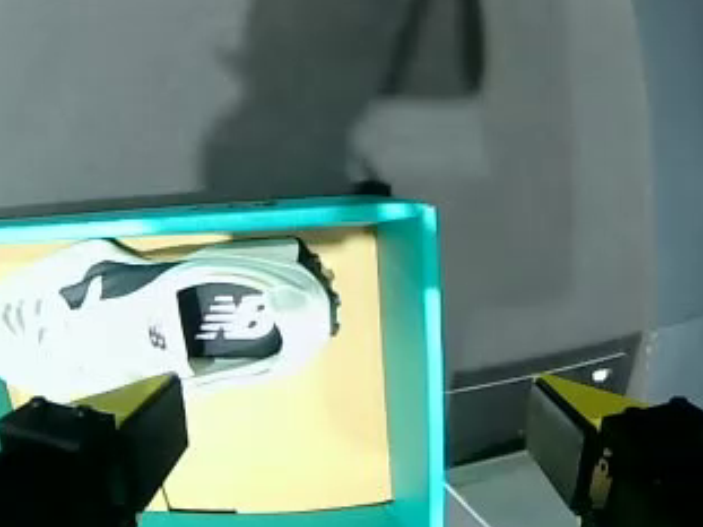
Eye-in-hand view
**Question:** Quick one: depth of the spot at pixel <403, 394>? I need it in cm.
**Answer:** 33.1 cm.

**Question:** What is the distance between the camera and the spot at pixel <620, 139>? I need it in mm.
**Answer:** 396 mm.

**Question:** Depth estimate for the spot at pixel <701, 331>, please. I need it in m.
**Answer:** 1.352 m.

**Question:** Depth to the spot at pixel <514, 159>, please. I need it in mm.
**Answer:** 386 mm.

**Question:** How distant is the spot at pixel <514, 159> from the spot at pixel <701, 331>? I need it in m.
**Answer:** 1.499 m.

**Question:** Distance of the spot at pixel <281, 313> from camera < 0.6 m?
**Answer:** Yep.

